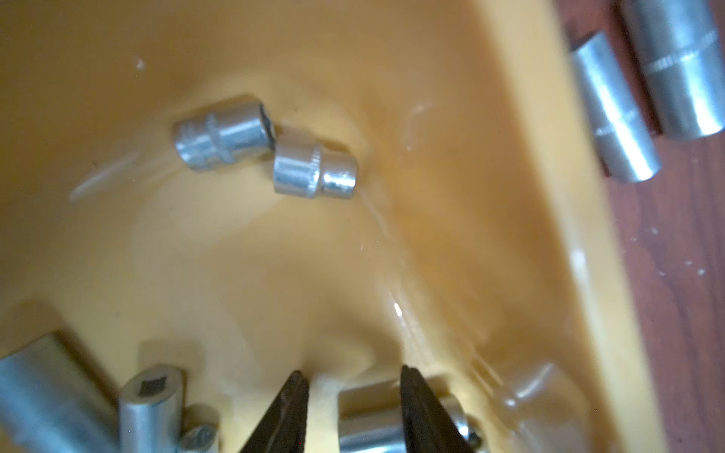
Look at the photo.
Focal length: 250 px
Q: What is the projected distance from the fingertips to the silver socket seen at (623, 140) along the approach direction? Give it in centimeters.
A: 2.5 centimeters.
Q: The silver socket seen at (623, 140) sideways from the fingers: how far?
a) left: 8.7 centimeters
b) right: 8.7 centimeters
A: b
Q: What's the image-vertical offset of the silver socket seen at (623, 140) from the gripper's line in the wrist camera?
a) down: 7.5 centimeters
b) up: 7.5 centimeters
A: b
